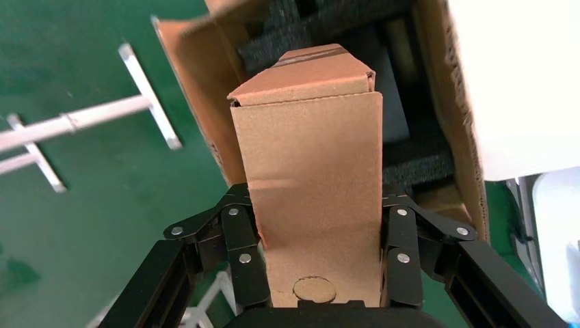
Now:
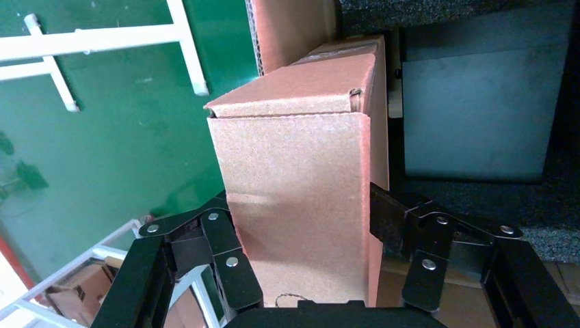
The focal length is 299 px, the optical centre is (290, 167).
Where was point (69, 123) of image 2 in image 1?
[57, 203]
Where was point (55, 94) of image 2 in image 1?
[42, 180]
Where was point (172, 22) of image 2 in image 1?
[139, 93]
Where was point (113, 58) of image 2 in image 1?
[92, 135]
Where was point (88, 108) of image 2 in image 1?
[75, 185]
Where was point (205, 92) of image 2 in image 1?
[179, 145]
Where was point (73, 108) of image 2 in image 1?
[61, 189]
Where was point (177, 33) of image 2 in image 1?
[145, 100]
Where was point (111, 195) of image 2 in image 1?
[107, 264]
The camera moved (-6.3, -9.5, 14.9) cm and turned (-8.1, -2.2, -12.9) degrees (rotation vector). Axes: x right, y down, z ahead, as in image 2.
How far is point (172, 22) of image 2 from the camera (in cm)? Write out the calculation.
Match in image 1: (139, 93)
Lens distortion: small
Corrected for the turn = (139, 93) rotated by (8.1, 2.2, 12.9) degrees = (171, 16)
Parallax in y = 16 - 22 = -6 px, too small to triangulate
Estimated depth: about 105.2 cm
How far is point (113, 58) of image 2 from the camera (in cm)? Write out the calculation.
Match in image 1: (92, 135)
Lens distortion: small
Corrected for the turn = (92, 135) rotated by (8.1, 2.2, 12.9) degrees = (118, 50)
Parallax in y = 50 - 58 = -8 px, too small to triangulate
Estimated depth: about 131.6 cm
